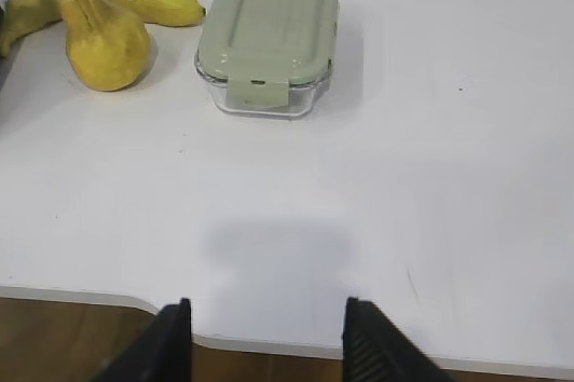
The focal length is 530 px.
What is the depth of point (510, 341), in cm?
32.7
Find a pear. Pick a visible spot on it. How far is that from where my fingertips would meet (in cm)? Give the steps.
Where the fingertips would meet: pixel (264, 335), depth ≈ 12.1 cm
Pear: pixel (108, 39), depth ≈ 42.2 cm
Ahead = object depth − fingertip depth = 42.2 − 12.1 = 30.1 cm
Right of the fingertips ≈ -12.7 cm
Down from the fingertips ≈ -17.2 cm
Straight-line distance = √(ahead² + right² + down²) = √(30.1² + (-12.7)² + (-17.2)²) = 36.9 cm
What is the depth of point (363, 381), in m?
0.101
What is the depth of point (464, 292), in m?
0.346
